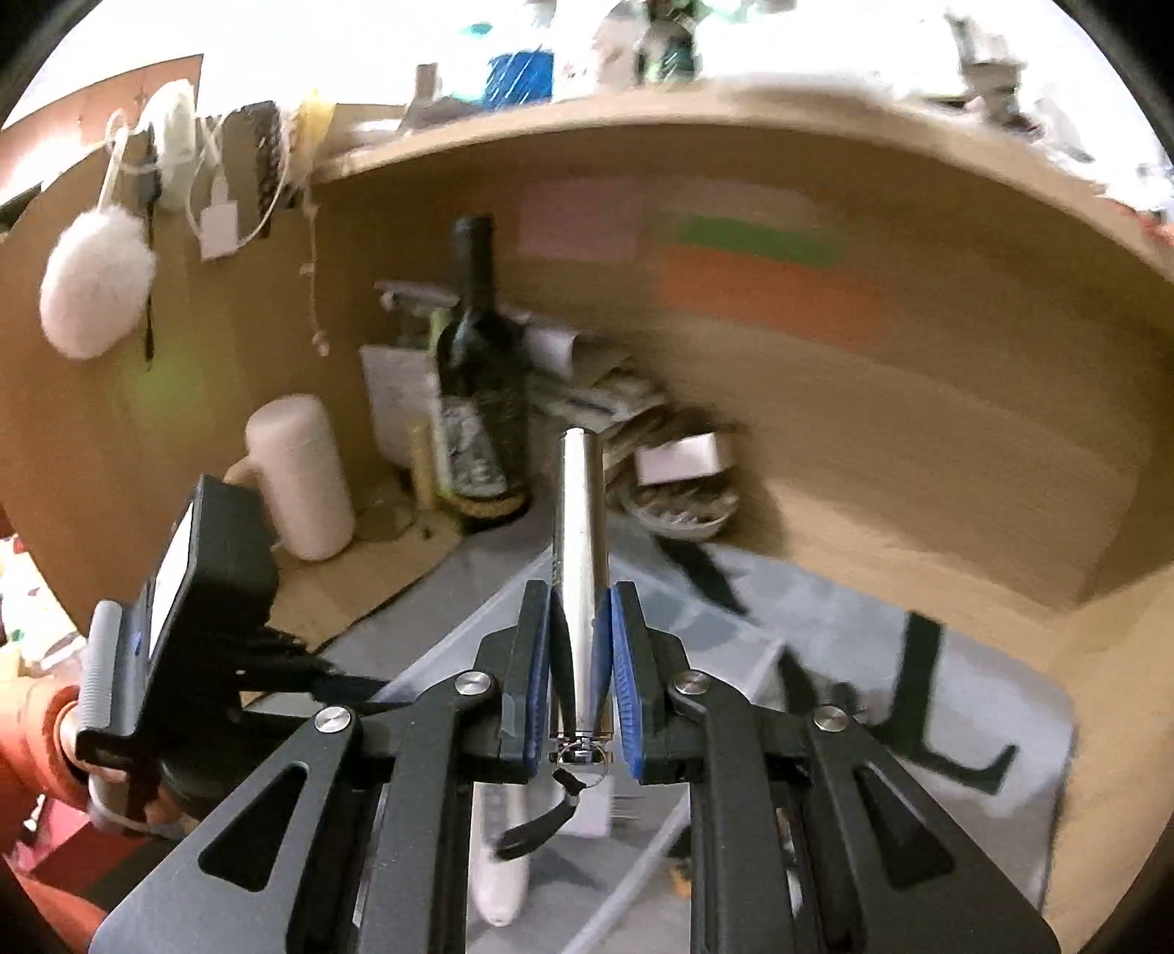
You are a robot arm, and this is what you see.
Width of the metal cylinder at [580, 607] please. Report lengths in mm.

14 millimetres wide.

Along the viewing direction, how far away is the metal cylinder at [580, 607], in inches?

About 4.3 inches.

